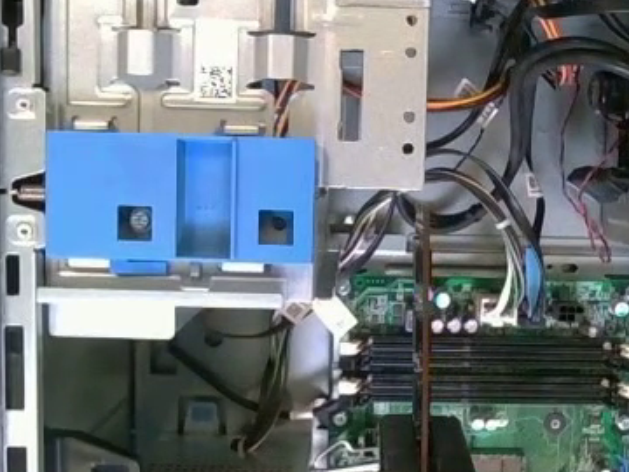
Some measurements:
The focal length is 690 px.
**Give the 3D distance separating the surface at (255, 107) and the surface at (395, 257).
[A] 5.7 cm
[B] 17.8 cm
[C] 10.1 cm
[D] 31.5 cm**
B

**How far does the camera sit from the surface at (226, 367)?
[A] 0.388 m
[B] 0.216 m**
A

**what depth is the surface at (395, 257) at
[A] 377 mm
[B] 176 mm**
A

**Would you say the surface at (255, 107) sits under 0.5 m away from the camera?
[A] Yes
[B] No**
A

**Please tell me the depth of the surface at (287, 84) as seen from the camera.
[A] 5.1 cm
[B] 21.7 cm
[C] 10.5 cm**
B

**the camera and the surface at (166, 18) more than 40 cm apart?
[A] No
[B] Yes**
A

